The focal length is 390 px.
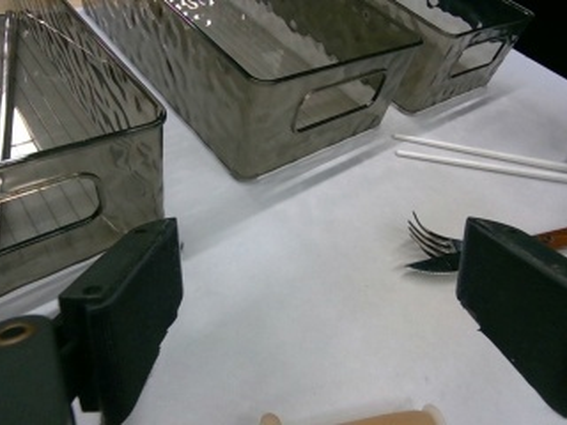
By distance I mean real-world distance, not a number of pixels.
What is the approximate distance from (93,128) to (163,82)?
60 millimetres

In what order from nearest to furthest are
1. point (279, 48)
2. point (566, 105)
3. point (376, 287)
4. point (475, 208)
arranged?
point (376, 287) → point (475, 208) → point (279, 48) → point (566, 105)

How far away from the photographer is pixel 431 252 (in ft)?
0.792

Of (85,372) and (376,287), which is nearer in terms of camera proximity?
(85,372)

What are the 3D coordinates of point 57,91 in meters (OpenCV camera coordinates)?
(-0.159, -0.086, 0.272)

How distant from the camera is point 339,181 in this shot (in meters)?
0.274

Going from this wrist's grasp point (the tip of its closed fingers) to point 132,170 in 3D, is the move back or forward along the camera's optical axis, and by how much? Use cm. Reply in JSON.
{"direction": "forward", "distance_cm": 5.8}

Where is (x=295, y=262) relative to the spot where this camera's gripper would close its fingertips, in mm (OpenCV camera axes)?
(-5, 22, 109)

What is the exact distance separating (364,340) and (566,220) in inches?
8.41

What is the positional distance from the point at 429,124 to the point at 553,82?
0.242 metres

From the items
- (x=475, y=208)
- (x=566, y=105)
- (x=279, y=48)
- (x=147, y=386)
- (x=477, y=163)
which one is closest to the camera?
(x=147, y=386)

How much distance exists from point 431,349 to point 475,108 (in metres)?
0.275

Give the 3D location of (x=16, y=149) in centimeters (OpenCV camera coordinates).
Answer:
(-16.0, -3.8, 23.3)

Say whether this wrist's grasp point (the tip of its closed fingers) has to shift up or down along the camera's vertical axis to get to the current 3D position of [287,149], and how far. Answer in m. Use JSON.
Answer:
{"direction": "up", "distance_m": 0.050}

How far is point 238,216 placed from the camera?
236mm

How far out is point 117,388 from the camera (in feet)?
0.222

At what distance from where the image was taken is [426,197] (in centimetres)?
28.1

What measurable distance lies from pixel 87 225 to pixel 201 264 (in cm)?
6.0

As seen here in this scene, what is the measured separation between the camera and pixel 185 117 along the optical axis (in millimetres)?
276

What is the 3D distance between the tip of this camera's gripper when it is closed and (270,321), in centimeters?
9.8

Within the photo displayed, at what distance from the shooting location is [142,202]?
0.192 m

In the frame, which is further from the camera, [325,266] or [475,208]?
[475,208]

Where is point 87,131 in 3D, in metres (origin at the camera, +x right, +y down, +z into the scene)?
(-0.129, -0.053, 0.254)

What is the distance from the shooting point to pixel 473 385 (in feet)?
0.640

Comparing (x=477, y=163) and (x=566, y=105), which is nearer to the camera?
(x=477, y=163)

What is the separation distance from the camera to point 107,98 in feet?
0.711
